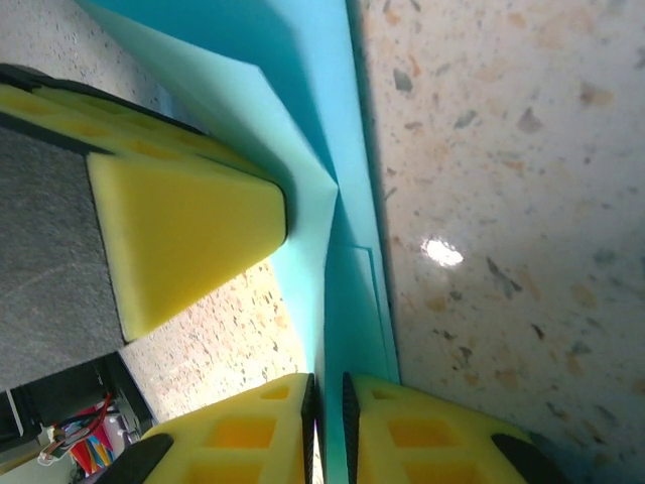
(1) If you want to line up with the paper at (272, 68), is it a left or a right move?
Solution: Left
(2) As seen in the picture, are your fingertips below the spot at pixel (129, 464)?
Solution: No
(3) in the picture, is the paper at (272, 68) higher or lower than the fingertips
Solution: Higher
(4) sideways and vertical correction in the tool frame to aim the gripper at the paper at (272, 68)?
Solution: Left 1.2 centimetres / up 6.9 centimetres
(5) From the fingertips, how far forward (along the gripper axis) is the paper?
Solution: Approx. 2.2 centimetres
